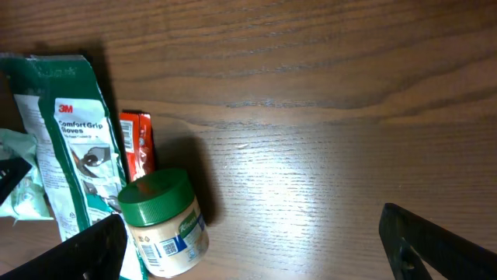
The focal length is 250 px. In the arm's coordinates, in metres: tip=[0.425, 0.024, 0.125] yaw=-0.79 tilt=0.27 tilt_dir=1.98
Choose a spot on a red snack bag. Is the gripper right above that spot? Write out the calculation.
Red snack bag: at (135, 121)
Spot straight below the gripper: (285, 130)
Error right in the image ≈ -0.149 m
Error up in the image ≈ -0.003 m
Image right, in the arm's axes = (cos(yaw), sin(yaw)) = (cos(-0.79), sin(-0.79)) = (0.704, -0.710)
Image up, in the arm's axes = (-sin(yaw), cos(yaw)) = (0.710, 0.704)
Move = error right × image right + error up × image up = -0.149 × (0.704, -0.710) + (-0.003) × (0.710, 0.704) = (-0.107, 0.104) m
Target = tip + move = (0.425, 0.024) + (-0.107, 0.104) = (0.318, 0.128) m
Distance to move = √((-0.107)² + 0.104²) = 0.149 m
Lined up (within 0.02 m)? 0.149 ≥ 0.02, so no
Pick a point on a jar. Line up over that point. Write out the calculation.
Jar: at (158, 199)
Spot straight below the gripper: (285, 130)
Error right in the image ≈ -0.097 m
Error up in the image ≈ -0.053 m
Image right, in the arm's axes = (cos(yaw), sin(yaw)) = (cos(-0.79), sin(-0.79)) = (0.704, -0.710)
Image up, in the arm's axes = (-sin(yaw), cos(yaw)) = (0.710, 0.704)
Move = error right × image right + error up × image up = -0.097 × (0.704, -0.710) + (-0.053) × (0.710, 0.704) = (-0.106, 0.032) m
Target = tip + move = (0.425, 0.024) + (-0.106, 0.032) = (0.319, 0.056) m
Distance to move = √((-0.106)² + 0.032²) = 0.111 m
Lined up to begin with (within 0.02 m)? 0.111 ≥ 0.02, so no
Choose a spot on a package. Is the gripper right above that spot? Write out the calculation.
Package: at (23, 206)
Spot straight below the gripper: (285, 130)
Error right in the image ≈ -0.323 m
Error up in the image ≈ -0.123 m
Image right, in the arm's axes = (cos(yaw), sin(yaw)) = (cos(-0.79), sin(-0.79)) = (0.704, -0.710)
Image up, in the arm's axes = (-sin(yaw), cos(yaw)) = (0.710, 0.704)
Move = error right × image right + error up × image up = -0.323 × (0.704, -0.710) + (-0.123) × (0.710, 0.704) = (-0.315, 0.143) m
Target = tip + move = (0.425, 0.024) + (-0.315, 0.143) = (0.110, 0.167) m
Distance to move = √((-0.315)² + 0.143²) = 0.346 m
Lined up (within 0.02 m)? 0.346 ≥ 0.02, so no
